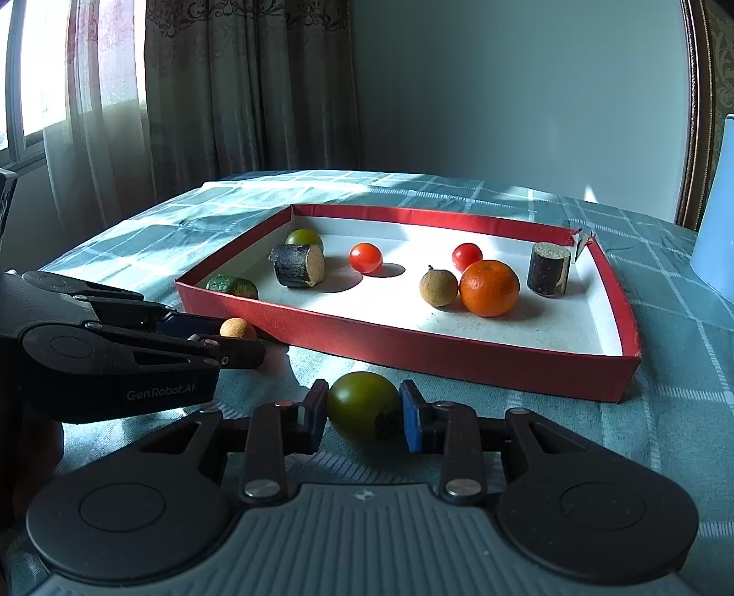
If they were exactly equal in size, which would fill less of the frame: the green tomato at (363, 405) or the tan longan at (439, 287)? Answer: the tan longan
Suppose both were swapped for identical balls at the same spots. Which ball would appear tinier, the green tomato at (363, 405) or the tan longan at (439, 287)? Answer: the tan longan
